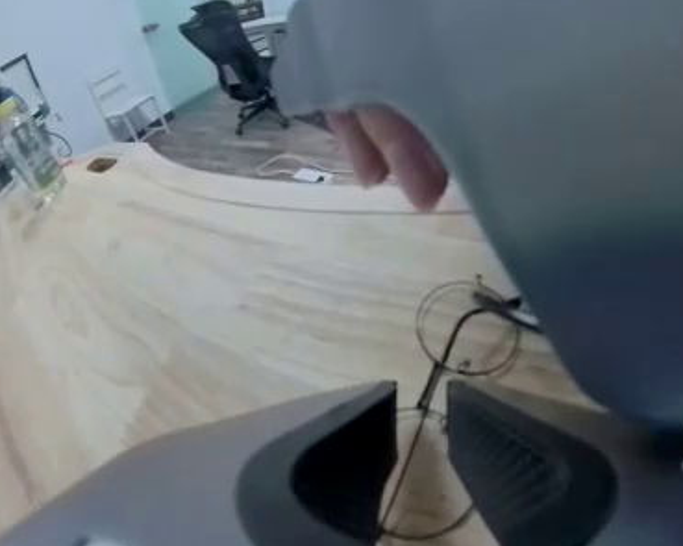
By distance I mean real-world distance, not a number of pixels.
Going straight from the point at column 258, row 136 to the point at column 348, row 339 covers 2.279 metres.
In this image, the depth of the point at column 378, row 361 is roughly 0.136 metres.
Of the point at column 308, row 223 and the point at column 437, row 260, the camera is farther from the point at column 308, row 223.
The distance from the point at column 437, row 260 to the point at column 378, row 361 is 0.071 metres.
